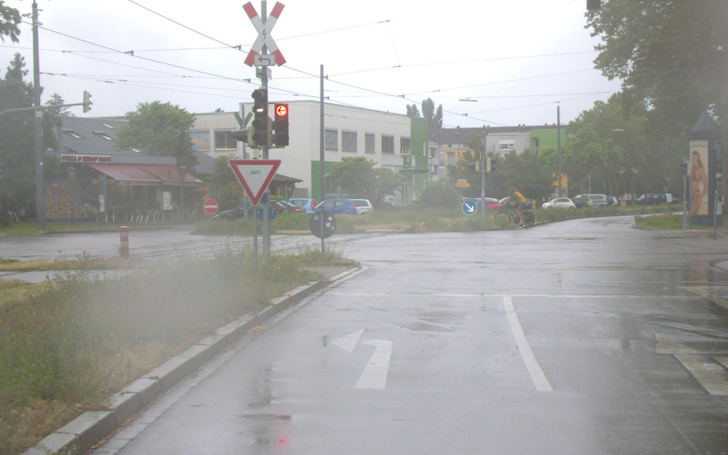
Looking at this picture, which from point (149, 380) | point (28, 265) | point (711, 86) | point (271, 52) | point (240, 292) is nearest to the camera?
point (149, 380)

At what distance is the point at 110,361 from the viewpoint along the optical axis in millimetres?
11362

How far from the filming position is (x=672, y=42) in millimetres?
65161

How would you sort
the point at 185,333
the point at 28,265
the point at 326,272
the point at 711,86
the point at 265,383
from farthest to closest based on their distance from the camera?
the point at 711,86
the point at 28,265
the point at 326,272
the point at 265,383
the point at 185,333

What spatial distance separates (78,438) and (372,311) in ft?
44.0

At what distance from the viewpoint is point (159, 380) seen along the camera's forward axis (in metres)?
10.5

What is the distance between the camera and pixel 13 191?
222 ft

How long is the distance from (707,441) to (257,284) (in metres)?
9.32

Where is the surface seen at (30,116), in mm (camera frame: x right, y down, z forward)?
(-16947, -5613, 68916)

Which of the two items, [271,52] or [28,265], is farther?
[28,265]

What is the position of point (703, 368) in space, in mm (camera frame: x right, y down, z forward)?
(3132, 1294, 12559)

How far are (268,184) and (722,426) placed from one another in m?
12.6

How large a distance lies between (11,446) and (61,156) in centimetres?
6511

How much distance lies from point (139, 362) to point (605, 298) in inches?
447

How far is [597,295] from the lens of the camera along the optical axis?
20817mm

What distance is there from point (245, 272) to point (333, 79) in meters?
7.92

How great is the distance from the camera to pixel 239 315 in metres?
15.9

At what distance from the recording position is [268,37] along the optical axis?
26068 millimetres

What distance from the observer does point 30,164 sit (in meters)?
69.2

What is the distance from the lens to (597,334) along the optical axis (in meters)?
15.6

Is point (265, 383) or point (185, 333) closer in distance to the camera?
point (185, 333)

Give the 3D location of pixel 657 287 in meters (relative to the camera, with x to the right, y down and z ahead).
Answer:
(4.98, 1.02, 23.06)

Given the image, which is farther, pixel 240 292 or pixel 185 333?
pixel 240 292
